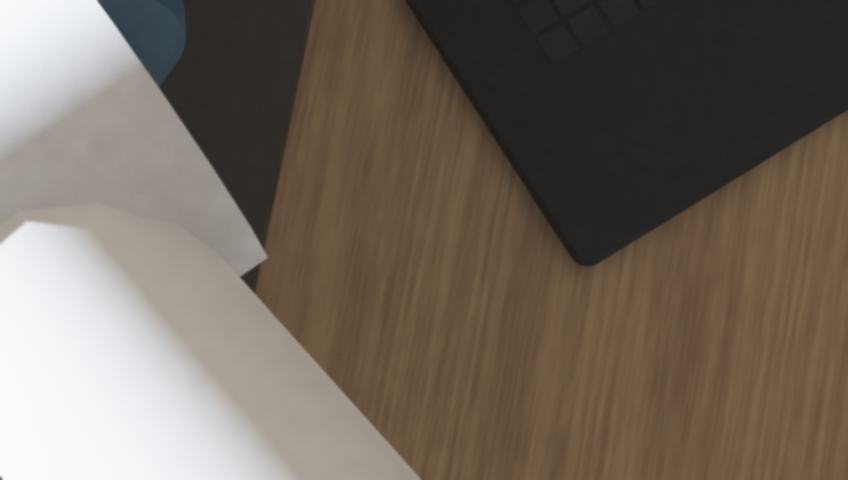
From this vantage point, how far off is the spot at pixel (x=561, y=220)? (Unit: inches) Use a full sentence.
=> The spot at pixel (x=561, y=220) lies at roughly 35.9 inches from the camera.
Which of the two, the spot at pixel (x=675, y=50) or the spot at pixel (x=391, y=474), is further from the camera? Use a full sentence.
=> Seen from the camera, of the spot at pixel (x=675, y=50) and the spot at pixel (x=391, y=474) the further one is the spot at pixel (x=675, y=50).
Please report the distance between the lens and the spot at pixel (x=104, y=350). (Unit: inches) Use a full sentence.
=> The spot at pixel (x=104, y=350) appears at a camera distance of 12.8 inches.
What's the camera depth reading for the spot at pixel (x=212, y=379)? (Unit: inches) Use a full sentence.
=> The camera is separated from the spot at pixel (x=212, y=379) by 12.6 inches.
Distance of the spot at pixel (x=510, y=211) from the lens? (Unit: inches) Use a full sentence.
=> From the viewpoint of this photo, the spot at pixel (x=510, y=211) is 36.5 inches away.
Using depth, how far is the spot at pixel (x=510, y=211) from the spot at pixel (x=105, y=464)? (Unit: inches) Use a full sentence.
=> Going straight from the spot at pixel (x=510, y=211) to the spot at pixel (x=105, y=464) covers 24.4 inches.
